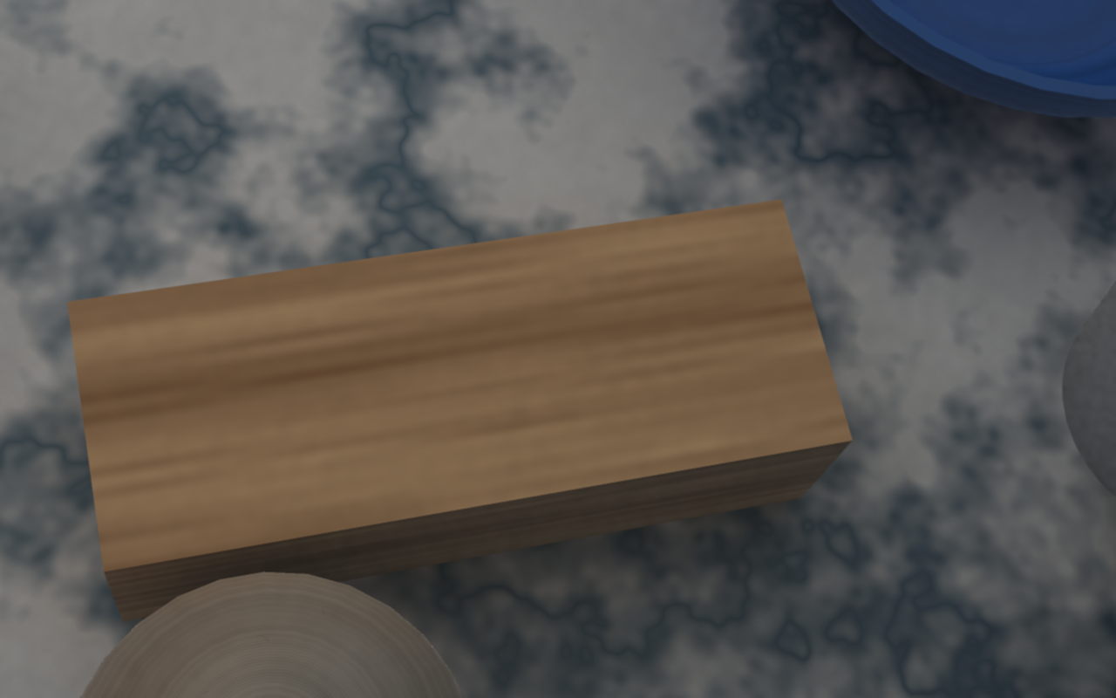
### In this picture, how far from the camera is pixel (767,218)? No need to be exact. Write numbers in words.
Thirty-three centimetres.

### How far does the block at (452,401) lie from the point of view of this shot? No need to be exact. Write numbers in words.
Thirty-one centimetres.

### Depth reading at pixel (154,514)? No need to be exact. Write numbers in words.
Thirty centimetres.

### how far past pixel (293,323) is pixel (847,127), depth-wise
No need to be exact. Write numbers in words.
Seven centimetres.

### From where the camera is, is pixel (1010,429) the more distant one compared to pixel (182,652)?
Yes.

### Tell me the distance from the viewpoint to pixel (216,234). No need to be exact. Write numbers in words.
Thirty-five centimetres.

